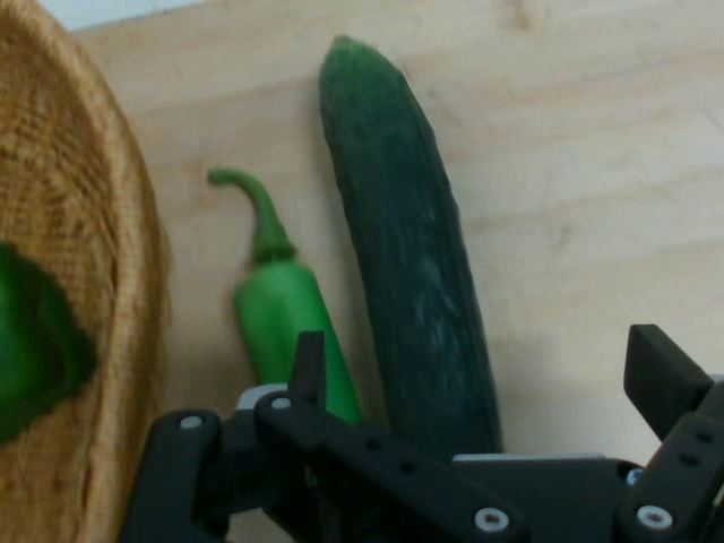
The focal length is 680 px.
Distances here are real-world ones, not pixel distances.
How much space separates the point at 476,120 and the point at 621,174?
0.057 meters

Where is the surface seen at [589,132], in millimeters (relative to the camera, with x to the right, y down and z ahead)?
(85, -52, 259)

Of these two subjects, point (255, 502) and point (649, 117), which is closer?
point (255, 502)

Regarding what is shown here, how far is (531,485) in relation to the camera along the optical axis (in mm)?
109

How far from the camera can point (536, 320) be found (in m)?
0.246

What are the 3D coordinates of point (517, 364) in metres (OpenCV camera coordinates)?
(0.055, 0.033, 0.243)

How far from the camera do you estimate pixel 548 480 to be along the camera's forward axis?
11.1cm

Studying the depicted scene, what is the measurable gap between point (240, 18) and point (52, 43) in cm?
10.1

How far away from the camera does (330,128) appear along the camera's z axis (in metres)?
0.236

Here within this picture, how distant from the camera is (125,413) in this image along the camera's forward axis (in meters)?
0.179

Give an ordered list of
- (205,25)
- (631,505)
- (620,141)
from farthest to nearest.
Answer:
1. (205,25)
2. (620,141)
3. (631,505)

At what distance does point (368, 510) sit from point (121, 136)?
13.9 centimetres

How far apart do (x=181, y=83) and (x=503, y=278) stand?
15.5cm

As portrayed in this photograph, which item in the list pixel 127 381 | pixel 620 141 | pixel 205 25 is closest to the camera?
pixel 127 381

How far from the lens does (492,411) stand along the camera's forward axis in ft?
0.671

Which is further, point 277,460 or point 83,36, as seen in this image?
point 83,36

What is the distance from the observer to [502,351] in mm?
245

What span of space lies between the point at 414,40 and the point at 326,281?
0.105 meters

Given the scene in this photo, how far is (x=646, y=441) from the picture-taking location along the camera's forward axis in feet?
0.762

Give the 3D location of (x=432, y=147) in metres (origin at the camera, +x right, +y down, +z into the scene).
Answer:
(0.023, -0.040, 0.223)

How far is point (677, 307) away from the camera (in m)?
0.240

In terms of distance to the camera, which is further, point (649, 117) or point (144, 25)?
point (144, 25)

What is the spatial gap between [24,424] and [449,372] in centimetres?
15.4
